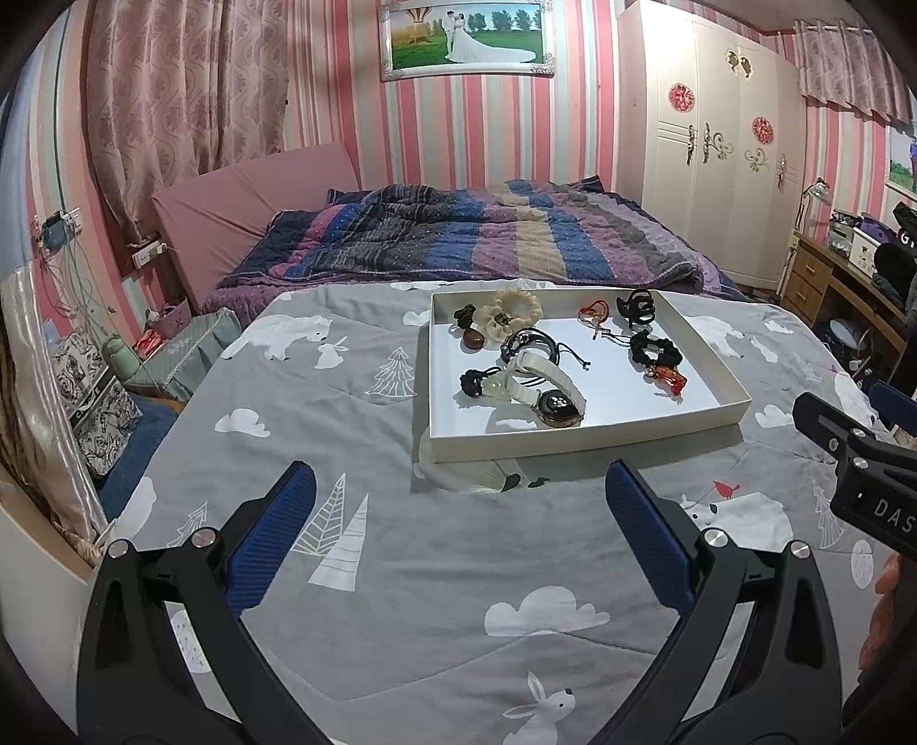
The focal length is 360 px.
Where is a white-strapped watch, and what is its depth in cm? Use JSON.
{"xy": [561, 407], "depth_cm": 31.1}
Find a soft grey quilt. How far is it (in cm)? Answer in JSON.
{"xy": [434, 603], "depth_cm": 19.2}
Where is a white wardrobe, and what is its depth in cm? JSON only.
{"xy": [711, 151], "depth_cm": 164.2}
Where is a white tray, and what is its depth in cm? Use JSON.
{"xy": [629, 407], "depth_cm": 32.4}
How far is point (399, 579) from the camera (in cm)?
20.6
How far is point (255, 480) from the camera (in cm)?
26.3
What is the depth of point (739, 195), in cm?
177.1
